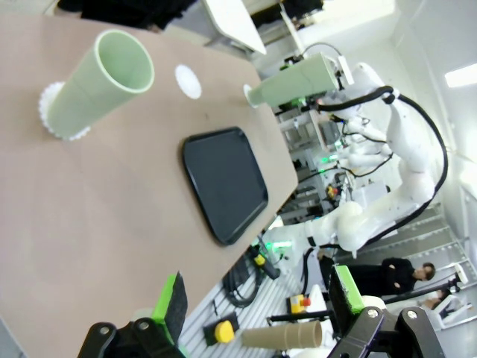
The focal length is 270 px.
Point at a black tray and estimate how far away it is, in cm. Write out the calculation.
Position in the image: (220, 165)
Endpoints: (208, 133), (246, 228)
Size in the image = sqrt((246 - 208)**2 + (228 - 133)**2) = 102 px
True size ~ 25.8 cm
Depth = focal length * true size / size in the image = 270 * 25.8 / 102 = 68.3 cm
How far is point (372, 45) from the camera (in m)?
4.049
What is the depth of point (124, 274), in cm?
36.9
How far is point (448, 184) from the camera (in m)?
3.621
